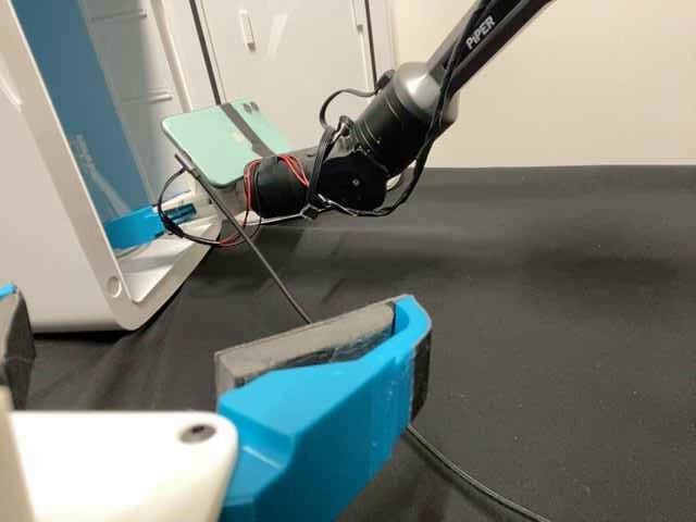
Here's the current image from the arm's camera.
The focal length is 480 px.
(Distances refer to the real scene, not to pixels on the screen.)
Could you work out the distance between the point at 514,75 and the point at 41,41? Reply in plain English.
Estimated: 57.9 inches.

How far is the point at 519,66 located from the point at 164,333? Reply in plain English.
My estimate is 60.8 inches.

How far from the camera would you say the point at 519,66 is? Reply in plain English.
Depth: 63.1 inches.

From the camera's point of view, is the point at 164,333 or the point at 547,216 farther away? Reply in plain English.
The point at 547,216 is the farther one.

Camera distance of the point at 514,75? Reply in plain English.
Maybe 63.7 inches.

